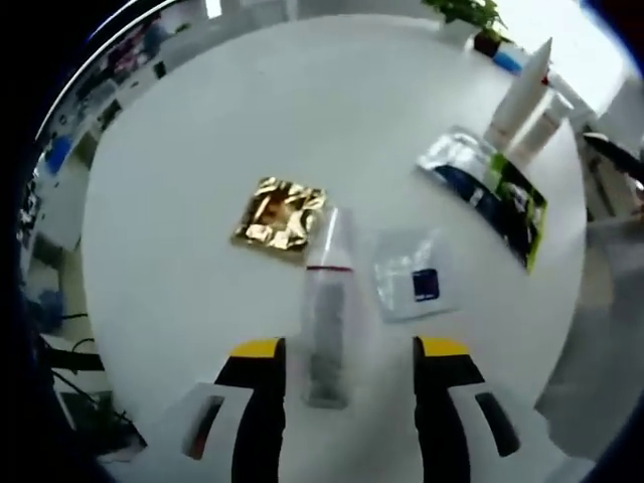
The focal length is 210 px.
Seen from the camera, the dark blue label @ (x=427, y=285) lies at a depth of 6 inches.
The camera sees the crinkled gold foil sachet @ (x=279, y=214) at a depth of 6 inches.
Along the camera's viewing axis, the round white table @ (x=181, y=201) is 7 inches out.
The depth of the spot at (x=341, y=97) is 9 inches.
